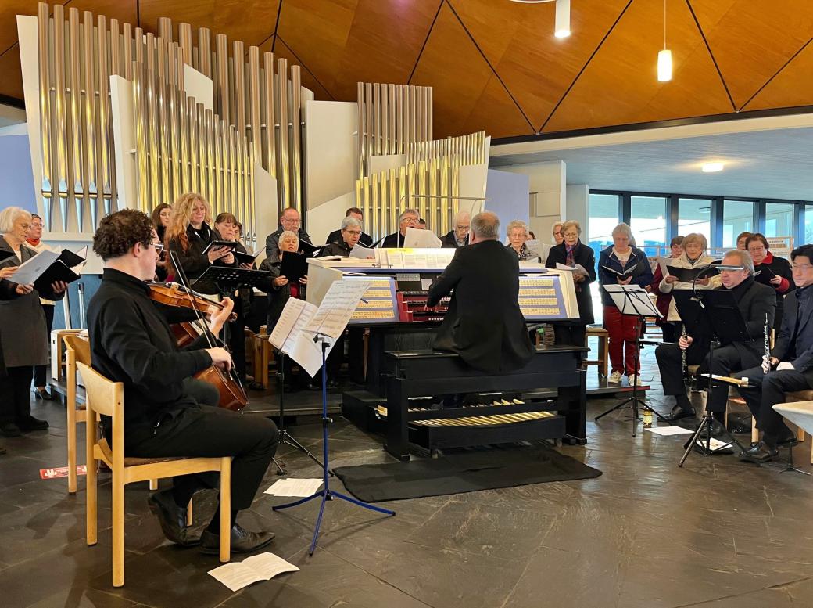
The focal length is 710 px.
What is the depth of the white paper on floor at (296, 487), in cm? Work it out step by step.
Edge pixels: (268, 488), (319, 487)
Actual size: about 27.9 cm
Size in pixels = sqrt((319 - 268)^2 + (488 - 487)^2) = 51 px
Distance = focal length * actual size / size in pixels = 710 * 27.9 / 51 = 388.4 cm
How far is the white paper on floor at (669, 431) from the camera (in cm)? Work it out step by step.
Edge pixels: (645, 428), (693, 431)
Actual size: about 35.5 cm
Size in pixels = sqrt((693 - 645)^2 + (431 - 428)^2) = 48 px
Distance = focal length * actual size / size in pixels = 710 * 35.5 / 48 = 525.1 cm
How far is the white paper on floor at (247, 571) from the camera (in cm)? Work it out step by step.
Edge pixels: (208, 573), (299, 568)
Actual size: about 35.8 cm
Size in pixels = sqrt((299 - 208)^2 + (573 - 568)^2) = 91 px
Distance = focal length * actual size / size in pixels = 710 * 35.8 / 91 = 279.3 cm
